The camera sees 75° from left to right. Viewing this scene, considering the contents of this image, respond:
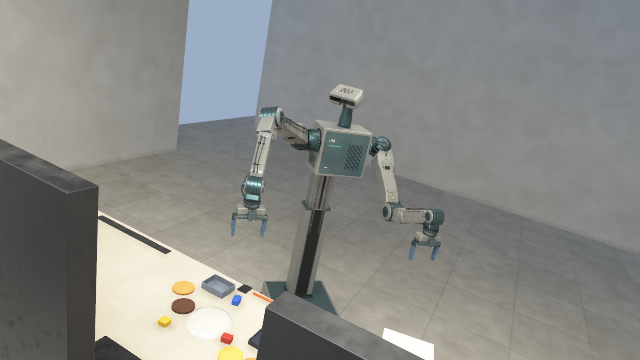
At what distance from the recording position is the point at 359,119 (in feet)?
23.21

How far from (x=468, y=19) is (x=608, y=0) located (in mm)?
1680

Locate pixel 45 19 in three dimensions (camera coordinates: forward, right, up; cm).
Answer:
(388.4, -257.4, 150.5)

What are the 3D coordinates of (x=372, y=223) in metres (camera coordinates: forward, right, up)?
(4.855, 0.615, -0.510)

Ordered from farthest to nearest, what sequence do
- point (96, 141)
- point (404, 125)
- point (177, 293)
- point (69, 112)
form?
point (404, 125), point (96, 141), point (69, 112), point (177, 293)

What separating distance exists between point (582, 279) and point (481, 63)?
10.530ft

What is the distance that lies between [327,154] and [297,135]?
25.0 cm

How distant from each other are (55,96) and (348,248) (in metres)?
3.33

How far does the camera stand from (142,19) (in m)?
4.79

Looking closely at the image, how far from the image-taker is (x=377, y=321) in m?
3.13

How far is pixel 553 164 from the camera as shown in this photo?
231.68 inches

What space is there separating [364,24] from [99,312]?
6.14 m

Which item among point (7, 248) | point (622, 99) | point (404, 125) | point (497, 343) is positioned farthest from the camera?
point (404, 125)

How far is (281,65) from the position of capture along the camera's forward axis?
7.55m

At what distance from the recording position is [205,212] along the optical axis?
4275 mm

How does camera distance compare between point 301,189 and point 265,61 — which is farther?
point 265,61

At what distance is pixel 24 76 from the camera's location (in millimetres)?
3880

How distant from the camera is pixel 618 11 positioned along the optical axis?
520.9 cm

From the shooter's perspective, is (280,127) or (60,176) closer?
(60,176)

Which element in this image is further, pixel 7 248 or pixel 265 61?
pixel 265 61

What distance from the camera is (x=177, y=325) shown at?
1.61 meters

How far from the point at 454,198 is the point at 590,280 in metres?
2.20

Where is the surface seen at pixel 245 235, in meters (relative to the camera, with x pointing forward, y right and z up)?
(3.982, -0.716, -0.534)
